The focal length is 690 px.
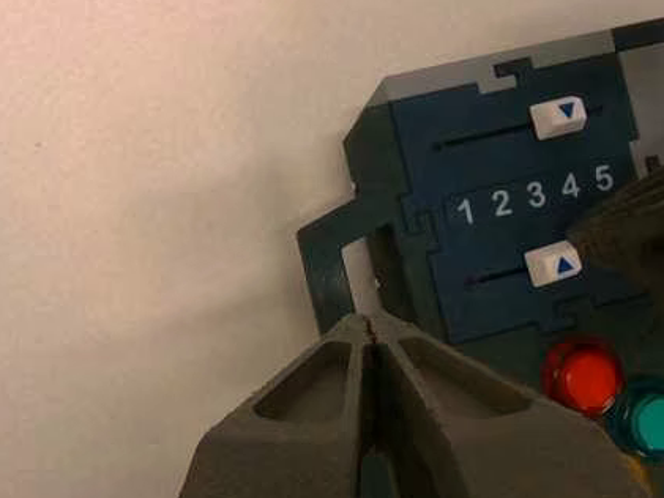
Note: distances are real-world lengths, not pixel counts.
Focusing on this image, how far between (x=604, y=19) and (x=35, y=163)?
12.25 inches

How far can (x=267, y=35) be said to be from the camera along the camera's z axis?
0.352 metres

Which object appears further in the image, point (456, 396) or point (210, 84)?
point (210, 84)

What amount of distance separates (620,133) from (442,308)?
0.104 metres

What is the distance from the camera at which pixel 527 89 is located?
0.905 ft

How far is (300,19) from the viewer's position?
35.4 centimetres

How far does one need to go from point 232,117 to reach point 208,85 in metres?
0.020

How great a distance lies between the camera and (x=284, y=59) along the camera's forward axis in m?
0.353

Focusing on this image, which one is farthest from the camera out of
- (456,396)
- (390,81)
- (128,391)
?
(128,391)

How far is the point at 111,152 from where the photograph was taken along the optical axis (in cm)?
34.3

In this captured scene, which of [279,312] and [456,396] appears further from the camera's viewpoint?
[279,312]

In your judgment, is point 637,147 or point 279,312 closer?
point 637,147

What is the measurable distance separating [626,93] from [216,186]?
19.5cm

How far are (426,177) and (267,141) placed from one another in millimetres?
110

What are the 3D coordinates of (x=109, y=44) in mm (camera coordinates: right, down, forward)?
(-114, -105, 344)

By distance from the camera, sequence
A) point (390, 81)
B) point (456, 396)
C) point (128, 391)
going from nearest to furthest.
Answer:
point (456, 396)
point (390, 81)
point (128, 391)

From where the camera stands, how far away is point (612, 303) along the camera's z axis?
279mm

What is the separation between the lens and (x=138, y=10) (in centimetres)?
34.6

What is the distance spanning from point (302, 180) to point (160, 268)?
8.5cm

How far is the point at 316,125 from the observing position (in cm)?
35.4

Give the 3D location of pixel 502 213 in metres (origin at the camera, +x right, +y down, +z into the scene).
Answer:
(0.068, -0.014, 0.273)

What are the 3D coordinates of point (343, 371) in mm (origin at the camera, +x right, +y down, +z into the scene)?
(2, 19, 107)

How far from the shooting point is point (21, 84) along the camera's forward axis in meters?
0.339
